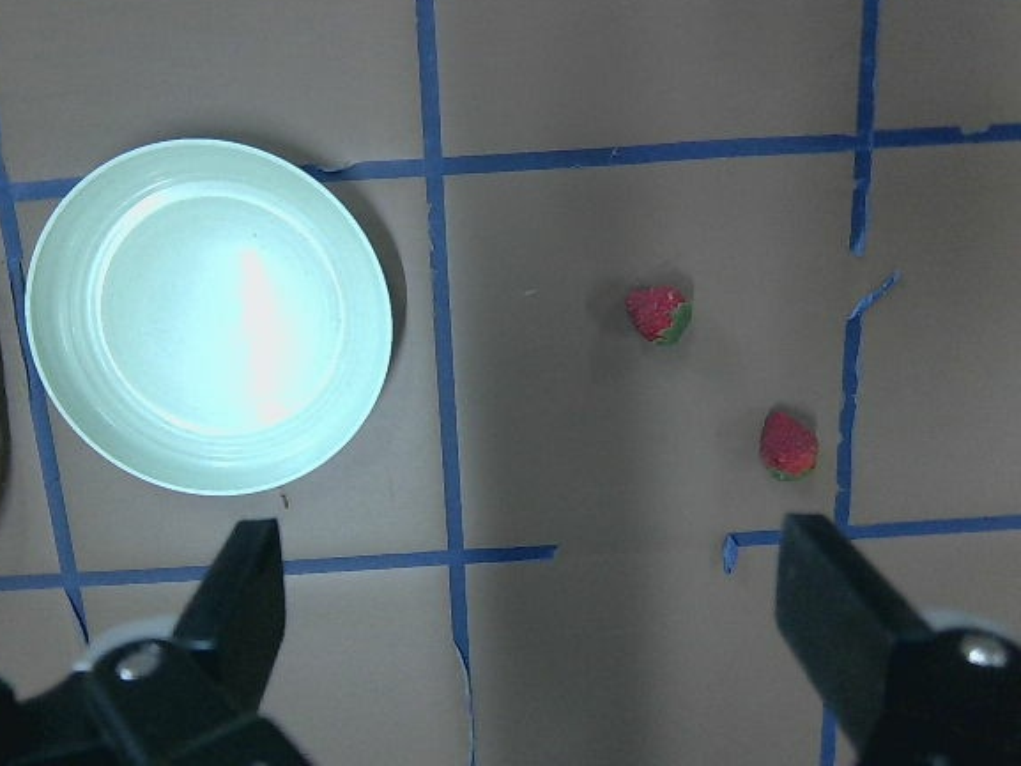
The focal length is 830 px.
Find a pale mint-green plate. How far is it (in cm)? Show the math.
Position in the image: (209, 314)
Edges: (27, 317), (390, 317)
Size in pixels = 390 − 27 = 363 px
Actual size ≈ 19.7 cm
Distance = focal length × actual size / size in pixels = 830 × 19.7 / 363 = 45.0 cm
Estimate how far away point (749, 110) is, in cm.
45.2
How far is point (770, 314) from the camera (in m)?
0.479
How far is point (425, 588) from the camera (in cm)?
51.4
